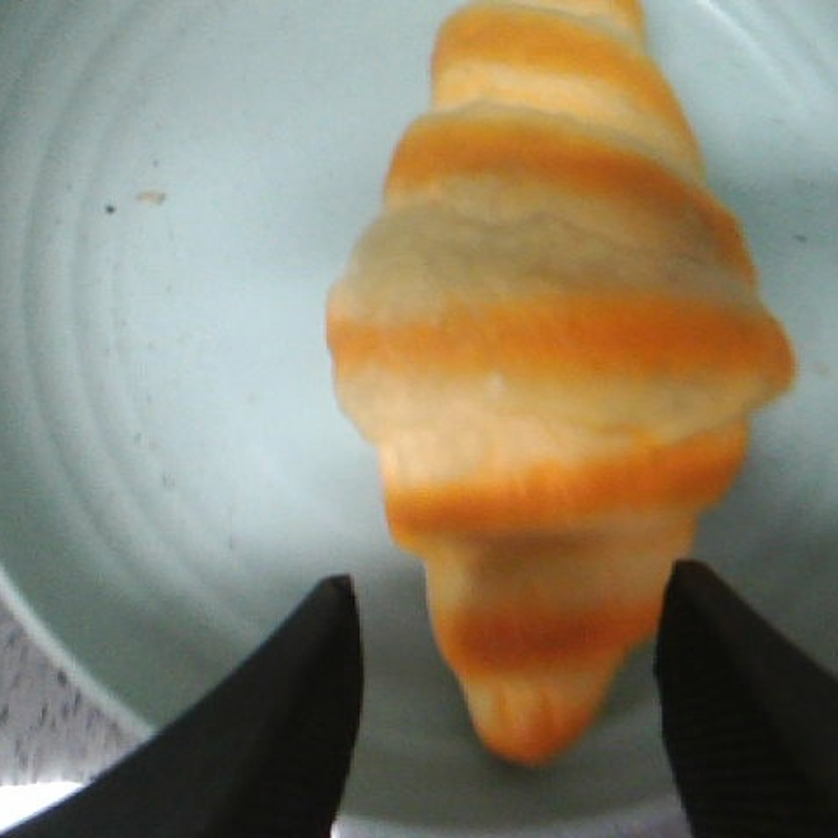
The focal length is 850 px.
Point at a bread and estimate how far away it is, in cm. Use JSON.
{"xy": [554, 367], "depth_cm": 12.7}
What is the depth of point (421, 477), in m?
0.13
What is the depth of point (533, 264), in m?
0.13
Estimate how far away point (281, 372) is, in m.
0.17
